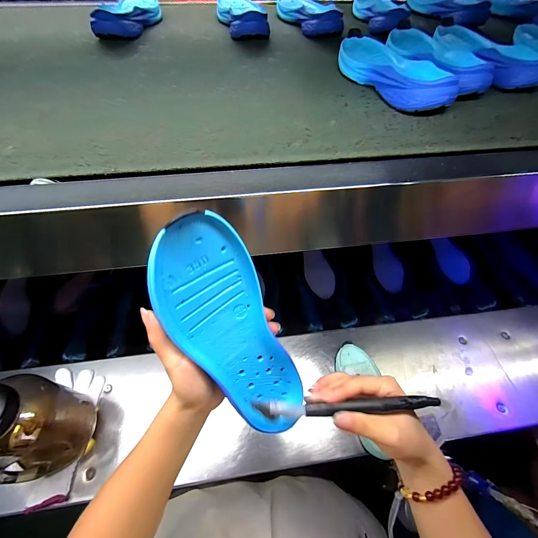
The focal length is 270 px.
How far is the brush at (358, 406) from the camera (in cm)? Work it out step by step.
Edge pixels: (259, 411), (441, 402)
Physical size parallel to the image plane ≈ 17.6 cm
Size in pixels = √((441 - 259)² + (411 - 402)²) = 182 px
Distance from the camera = focal length × physical size / size in pixels = 270 × 17.6 / 182 = 26.1 cm
